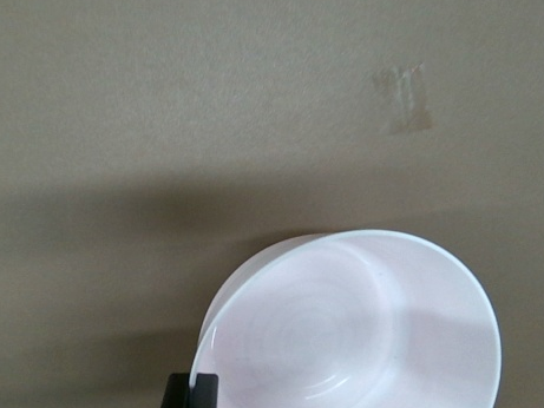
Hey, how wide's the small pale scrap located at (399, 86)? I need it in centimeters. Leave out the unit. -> 1.9
